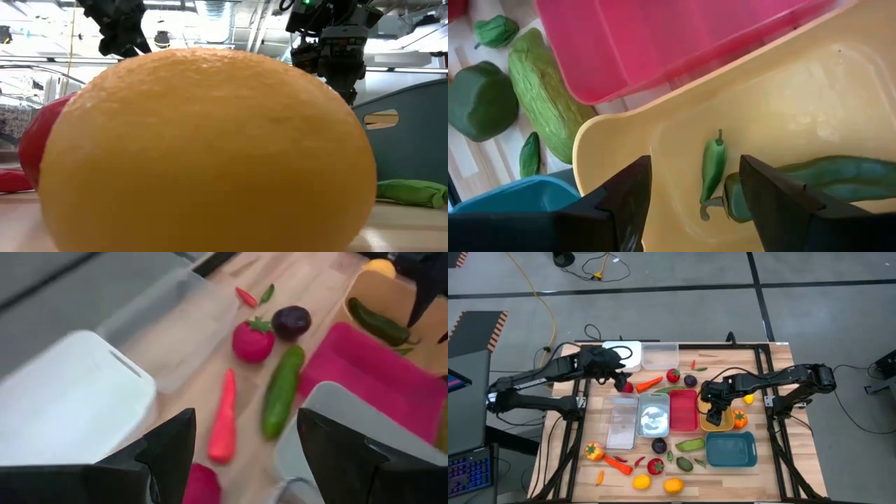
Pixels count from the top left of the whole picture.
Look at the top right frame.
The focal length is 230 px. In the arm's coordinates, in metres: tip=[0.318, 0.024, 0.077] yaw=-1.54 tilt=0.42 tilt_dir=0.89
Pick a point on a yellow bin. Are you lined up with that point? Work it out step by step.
Yellow bin: at (811, 83)
Going straight down, the gripper lands at: (716, 144)
Error right in the picture ≈ 0.063 m
Error up in the picture ≈ 0.044 m
Picture right, in the arm's axes = (cos(yaw), sin(yaw)) = (cos(-1.54), sin(-1.54)) = (0.031, -1.000)
Picture up, in the arm's axes = (-sin(yaw), cos(yaw)) = (1.000, 0.031)
Move = error right * picture right + error up * picture up = 0.063 * (0.031, -1.000) + 0.044 * (1.000, 0.031) = (0.046, -0.062) m
New position = tip + move = (0.318, 0.024) + (0.046, -0.062) = (0.364, -0.038) m
Length of the move = sqrt(0.046^2 + (-0.062)^2) = 0.077 m
Lined up (within 0.02 m)? 0.077 >= 0.02, so no
